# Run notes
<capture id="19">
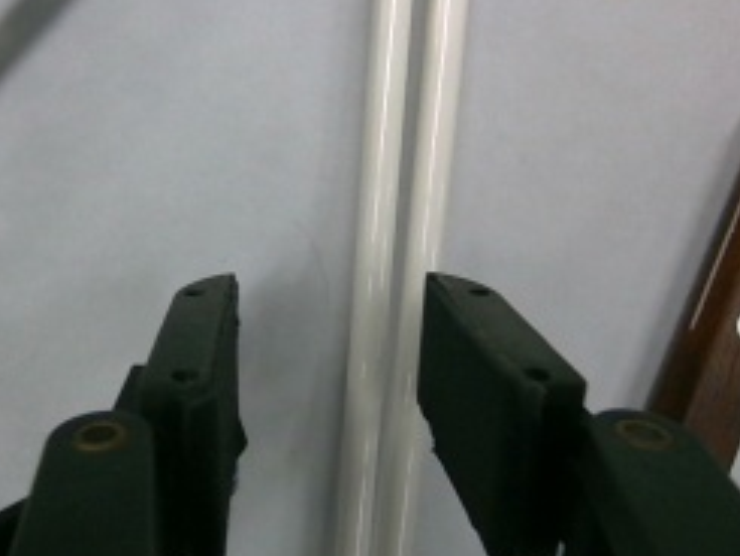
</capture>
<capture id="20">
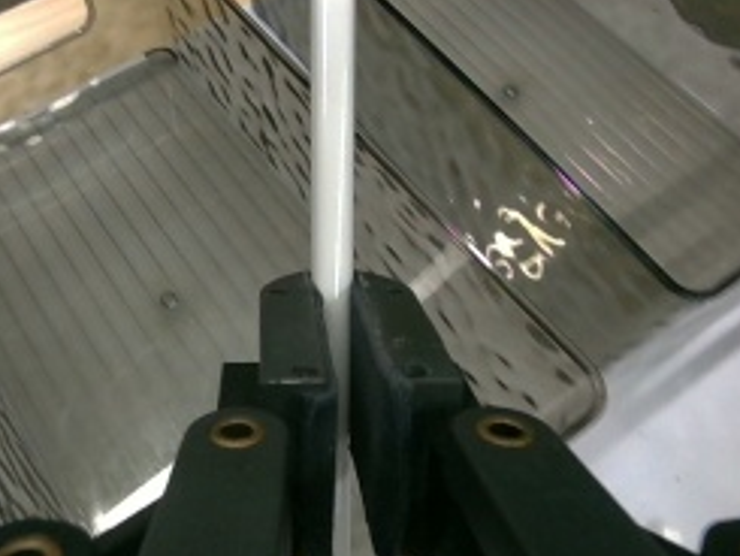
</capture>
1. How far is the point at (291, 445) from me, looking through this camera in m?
0.071m
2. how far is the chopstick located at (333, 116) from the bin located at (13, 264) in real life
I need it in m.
0.226m
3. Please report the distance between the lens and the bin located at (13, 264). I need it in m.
0.263m
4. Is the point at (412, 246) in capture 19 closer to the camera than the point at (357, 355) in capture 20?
no
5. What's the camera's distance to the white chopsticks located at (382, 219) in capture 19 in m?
0.126m
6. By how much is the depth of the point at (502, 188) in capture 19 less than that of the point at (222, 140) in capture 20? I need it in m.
0.173m
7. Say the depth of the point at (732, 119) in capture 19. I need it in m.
0.140m
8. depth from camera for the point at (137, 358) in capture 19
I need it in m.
0.117m
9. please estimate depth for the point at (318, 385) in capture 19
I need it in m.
0.123m
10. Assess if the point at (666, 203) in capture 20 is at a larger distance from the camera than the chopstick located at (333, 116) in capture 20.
yes
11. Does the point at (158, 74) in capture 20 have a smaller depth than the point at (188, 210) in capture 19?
no
